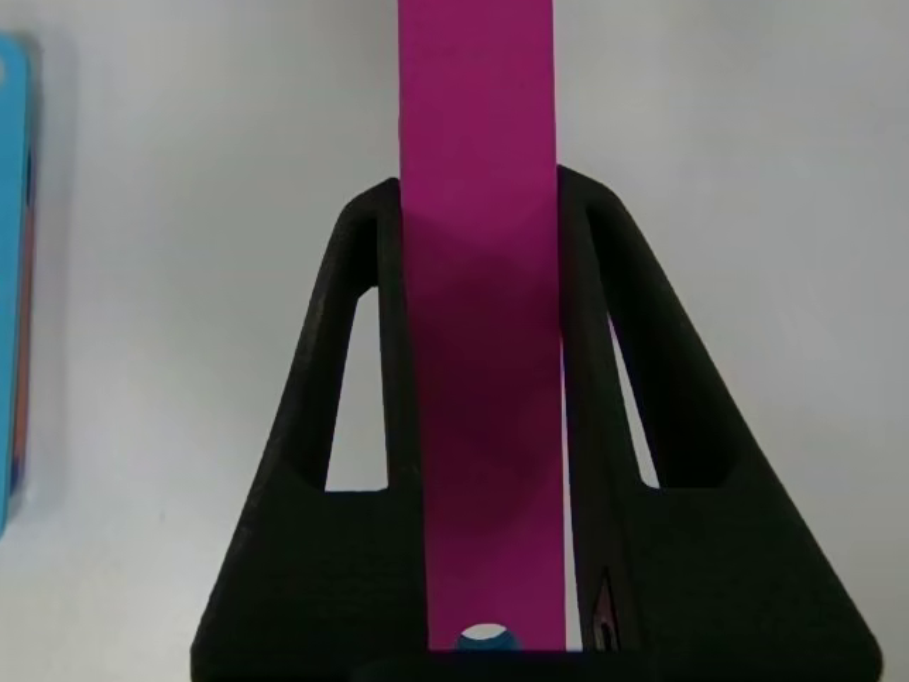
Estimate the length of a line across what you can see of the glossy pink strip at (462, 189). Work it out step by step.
Actual size ~ 2.1 cm
Endpoints: (400, 193), (558, 185)
Apparent size = sqrt((558 - 400)**2 + (193 - 185)**2) = 158 px
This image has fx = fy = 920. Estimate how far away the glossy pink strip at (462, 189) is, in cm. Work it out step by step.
Depth = focal length * actual size / apparent size = 920 * 2.1 / 158 = 12.2 cm
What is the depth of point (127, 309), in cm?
22.2
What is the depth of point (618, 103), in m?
0.23
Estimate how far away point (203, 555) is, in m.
0.22
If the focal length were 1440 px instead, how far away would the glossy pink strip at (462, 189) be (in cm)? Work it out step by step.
Depth = focal length * actual size / apparent size = 1440 * 2.1 / 158 = 19.1 cm
